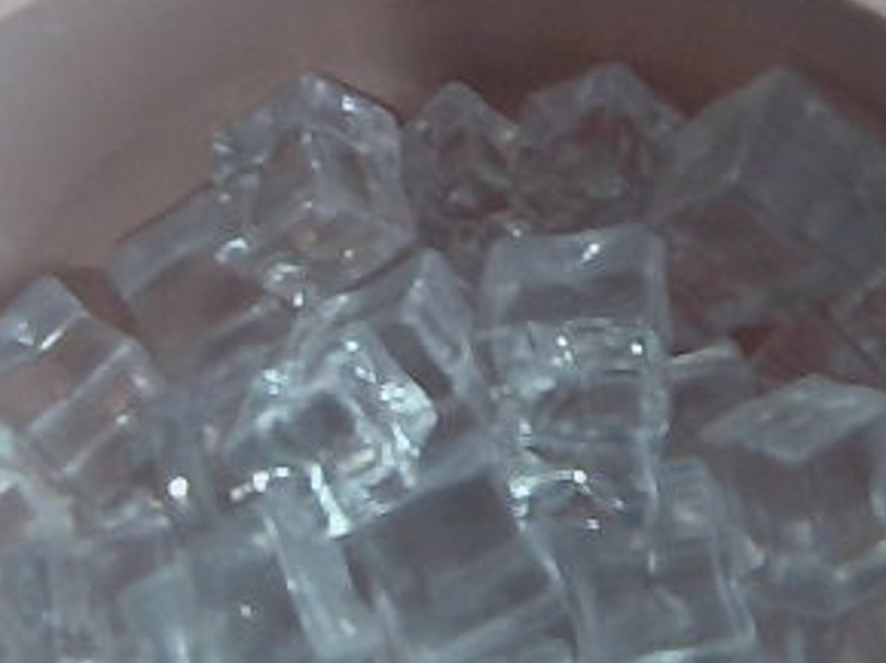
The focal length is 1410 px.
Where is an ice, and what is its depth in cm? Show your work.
Position in the image: (817, 456)
Endpoints: (790, 386), (865, 596)
Size in pixels = sqrt((865 - 790)^2 + (596 - 386)^2) = 223 px
True size ≈ 2.9 cm
Depth = focal length * true size / size in pixels = 1410 * 2.9 / 223 = 18.3 cm
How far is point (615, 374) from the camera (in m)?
0.18
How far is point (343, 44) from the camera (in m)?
0.19
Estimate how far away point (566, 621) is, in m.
0.18
